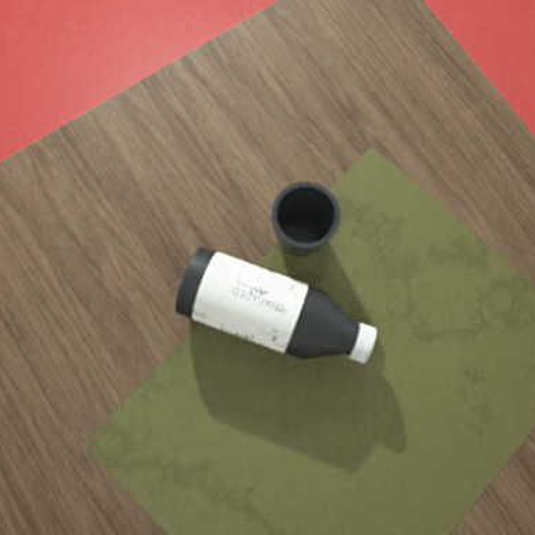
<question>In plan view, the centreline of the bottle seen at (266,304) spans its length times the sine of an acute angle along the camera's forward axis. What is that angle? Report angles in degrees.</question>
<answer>Around 20 deg.</answer>
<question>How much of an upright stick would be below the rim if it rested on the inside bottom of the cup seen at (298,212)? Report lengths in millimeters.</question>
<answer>Around 60 millimetres.</answer>
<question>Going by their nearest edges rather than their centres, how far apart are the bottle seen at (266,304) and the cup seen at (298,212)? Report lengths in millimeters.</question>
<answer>Around 22 millimetres.</answer>
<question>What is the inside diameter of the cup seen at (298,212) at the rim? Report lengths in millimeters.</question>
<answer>Around 47 millimetres.</answer>
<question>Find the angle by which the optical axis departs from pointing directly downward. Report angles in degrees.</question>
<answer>Around 12 deg.</answer>
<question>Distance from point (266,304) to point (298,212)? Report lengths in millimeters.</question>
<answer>Around 106 millimetres.</answer>
